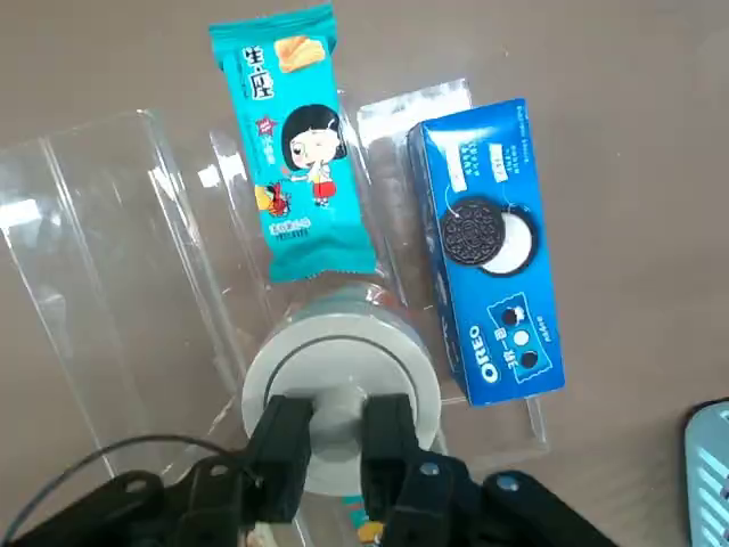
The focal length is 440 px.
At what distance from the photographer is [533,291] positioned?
0.26m

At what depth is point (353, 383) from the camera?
0.17 meters

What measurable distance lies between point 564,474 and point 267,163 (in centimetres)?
36.2

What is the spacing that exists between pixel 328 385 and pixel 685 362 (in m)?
0.35

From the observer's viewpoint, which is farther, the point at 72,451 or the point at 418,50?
the point at 72,451

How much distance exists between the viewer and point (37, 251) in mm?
327

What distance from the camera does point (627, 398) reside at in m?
0.37

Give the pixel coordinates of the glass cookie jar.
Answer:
(382, 298)

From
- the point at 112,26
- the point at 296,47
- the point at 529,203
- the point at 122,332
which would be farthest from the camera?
the point at 122,332

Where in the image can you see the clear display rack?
(124, 286)

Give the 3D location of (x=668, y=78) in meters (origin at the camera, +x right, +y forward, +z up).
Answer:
(0.223, 0.325, 0.149)

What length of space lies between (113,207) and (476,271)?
10.43 inches

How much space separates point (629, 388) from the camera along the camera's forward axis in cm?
37.0

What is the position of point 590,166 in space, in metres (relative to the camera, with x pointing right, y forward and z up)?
(0.170, 0.335, 0.085)

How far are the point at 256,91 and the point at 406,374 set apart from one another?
13.9cm

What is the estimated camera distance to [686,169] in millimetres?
338

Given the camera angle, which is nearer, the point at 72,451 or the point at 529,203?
the point at 529,203

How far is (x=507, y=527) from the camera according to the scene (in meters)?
0.09

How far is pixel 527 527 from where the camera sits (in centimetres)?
8.6

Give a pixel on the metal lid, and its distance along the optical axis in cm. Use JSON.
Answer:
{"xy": [342, 382], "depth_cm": 16.6}
